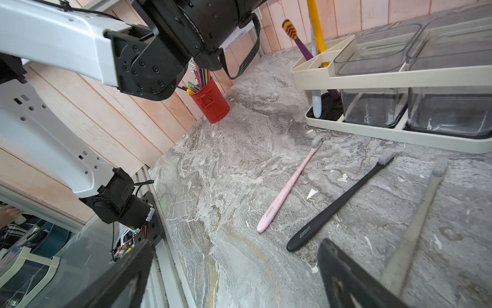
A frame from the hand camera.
left/right distance from the fingertips to the slim black plastic toothbrush Answer: right by 13.5 cm
Along the line the hand is pointing, how far ahead of the fingertips does the slim black plastic toothbrush lie? Answer: 11.3 cm
